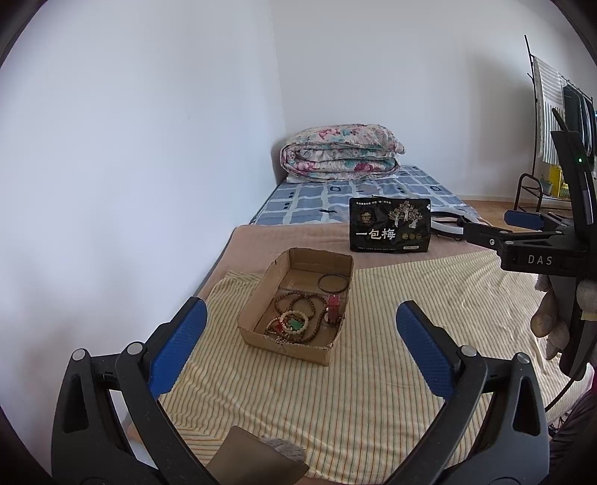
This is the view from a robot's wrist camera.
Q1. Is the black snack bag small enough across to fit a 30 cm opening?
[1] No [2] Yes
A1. [2] Yes

